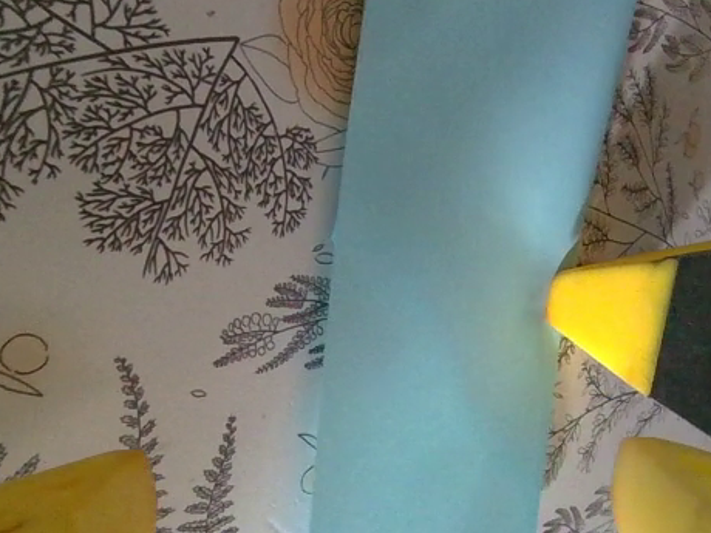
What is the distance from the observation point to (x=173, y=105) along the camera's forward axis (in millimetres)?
110

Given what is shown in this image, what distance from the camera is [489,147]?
0.514ft

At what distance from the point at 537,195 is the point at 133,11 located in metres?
0.12

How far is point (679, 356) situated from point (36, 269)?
0.14 metres

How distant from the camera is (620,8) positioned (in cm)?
18.2

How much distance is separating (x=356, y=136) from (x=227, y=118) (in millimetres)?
30

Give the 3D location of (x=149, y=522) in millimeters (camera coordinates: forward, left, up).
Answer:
(92, 31, -39)

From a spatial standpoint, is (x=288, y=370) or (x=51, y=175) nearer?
(x=51, y=175)

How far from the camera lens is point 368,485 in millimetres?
153

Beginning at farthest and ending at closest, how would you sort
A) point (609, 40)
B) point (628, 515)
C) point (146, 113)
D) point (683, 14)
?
1. point (683, 14)
2. point (609, 40)
3. point (146, 113)
4. point (628, 515)

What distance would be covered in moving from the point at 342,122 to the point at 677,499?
0.309 ft

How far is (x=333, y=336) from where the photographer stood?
0.14 m

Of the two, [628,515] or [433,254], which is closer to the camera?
[628,515]

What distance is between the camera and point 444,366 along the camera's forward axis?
162 mm

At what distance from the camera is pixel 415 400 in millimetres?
157

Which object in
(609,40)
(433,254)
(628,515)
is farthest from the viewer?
(609,40)

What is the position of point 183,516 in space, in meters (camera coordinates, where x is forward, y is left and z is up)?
(0.127, 0.036, -0.052)

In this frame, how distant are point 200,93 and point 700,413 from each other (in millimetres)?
135

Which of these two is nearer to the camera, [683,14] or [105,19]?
[105,19]

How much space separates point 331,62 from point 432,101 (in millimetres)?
28

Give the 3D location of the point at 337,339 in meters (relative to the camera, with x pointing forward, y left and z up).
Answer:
(0.138, 0.004, -0.017)

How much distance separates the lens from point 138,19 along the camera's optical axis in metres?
0.10

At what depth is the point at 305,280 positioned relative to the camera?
134 mm
